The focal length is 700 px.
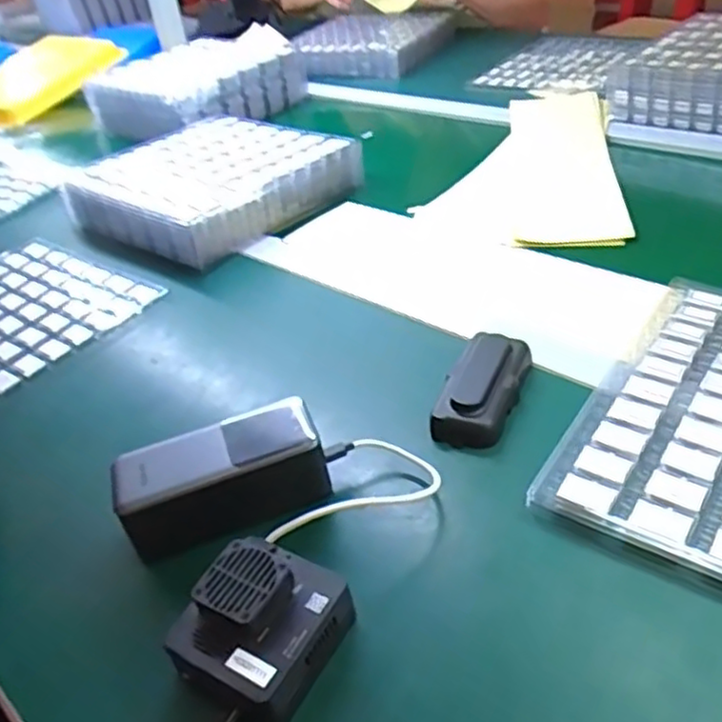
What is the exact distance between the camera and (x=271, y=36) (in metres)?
1.380

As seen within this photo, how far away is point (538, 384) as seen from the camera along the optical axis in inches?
19.95

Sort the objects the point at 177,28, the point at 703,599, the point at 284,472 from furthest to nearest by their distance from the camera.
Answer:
the point at 177,28 → the point at 284,472 → the point at 703,599

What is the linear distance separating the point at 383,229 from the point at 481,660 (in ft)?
1.635

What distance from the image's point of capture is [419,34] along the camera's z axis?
47.70 inches

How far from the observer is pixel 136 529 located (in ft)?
1.393

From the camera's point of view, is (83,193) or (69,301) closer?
(69,301)

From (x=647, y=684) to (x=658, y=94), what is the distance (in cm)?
71.3

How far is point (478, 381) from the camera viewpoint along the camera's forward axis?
1.618 ft

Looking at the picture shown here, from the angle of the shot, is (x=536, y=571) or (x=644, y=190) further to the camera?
(x=644, y=190)

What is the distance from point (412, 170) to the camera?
1.410m

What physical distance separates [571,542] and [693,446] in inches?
3.93

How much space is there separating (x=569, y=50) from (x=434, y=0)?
0.856ft

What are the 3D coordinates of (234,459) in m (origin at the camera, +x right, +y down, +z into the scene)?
(-0.078, 0.061, 0.430)

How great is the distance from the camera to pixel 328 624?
36.1 centimetres

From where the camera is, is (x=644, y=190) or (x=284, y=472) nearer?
(x=284, y=472)

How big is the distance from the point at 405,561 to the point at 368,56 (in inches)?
38.52

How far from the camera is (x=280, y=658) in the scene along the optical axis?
1.116ft

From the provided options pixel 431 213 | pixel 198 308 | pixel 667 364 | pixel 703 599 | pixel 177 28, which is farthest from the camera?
pixel 177 28

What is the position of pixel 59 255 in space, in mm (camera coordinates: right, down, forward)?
(-336, -117, 774)

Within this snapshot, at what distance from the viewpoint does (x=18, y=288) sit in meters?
0.744

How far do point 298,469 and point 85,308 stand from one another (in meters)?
0.376

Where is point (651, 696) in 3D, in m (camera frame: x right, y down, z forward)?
(0.144, 0.166, 0.344)
